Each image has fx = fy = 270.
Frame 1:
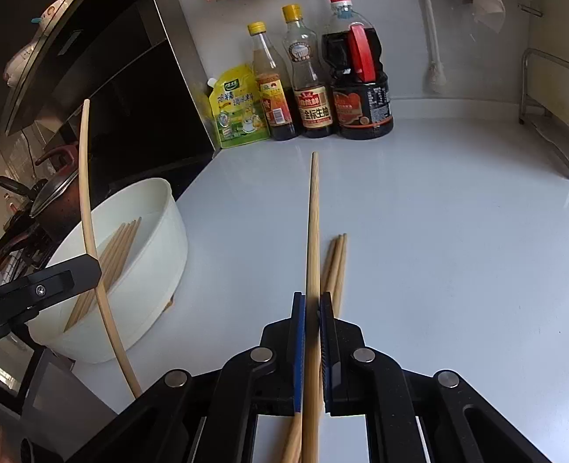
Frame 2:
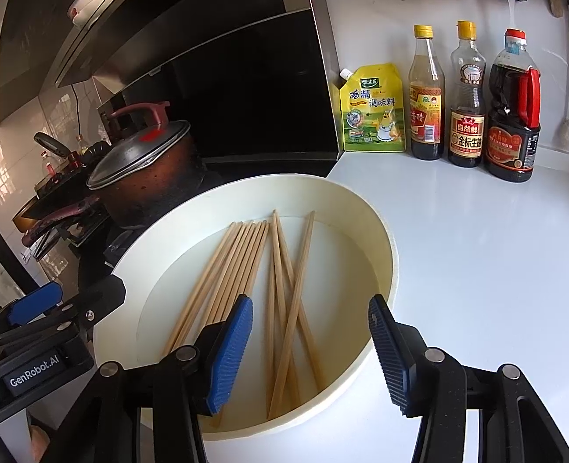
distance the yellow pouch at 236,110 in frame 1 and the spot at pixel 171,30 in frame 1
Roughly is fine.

approximately 24 centimeters

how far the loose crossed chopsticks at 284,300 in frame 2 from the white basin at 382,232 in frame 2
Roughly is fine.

approximately 11 centimeters

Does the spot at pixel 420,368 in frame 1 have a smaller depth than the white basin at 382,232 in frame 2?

yes

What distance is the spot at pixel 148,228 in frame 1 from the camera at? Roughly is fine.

approximately 38 centimeters

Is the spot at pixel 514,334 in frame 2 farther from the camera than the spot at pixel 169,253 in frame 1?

no

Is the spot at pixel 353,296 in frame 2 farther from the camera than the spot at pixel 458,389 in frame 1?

yes

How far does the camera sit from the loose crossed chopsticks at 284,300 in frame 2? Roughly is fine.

approximately 24 centimeters

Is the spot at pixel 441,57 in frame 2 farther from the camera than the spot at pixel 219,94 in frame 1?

no

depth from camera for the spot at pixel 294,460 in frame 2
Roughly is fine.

approximately 15 centimeters

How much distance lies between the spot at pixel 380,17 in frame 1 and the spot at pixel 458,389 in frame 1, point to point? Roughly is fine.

approximately 54 centimeters

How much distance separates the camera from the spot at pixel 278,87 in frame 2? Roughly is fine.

approximately 47 centimeters

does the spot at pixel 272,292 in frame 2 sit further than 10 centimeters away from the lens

yes

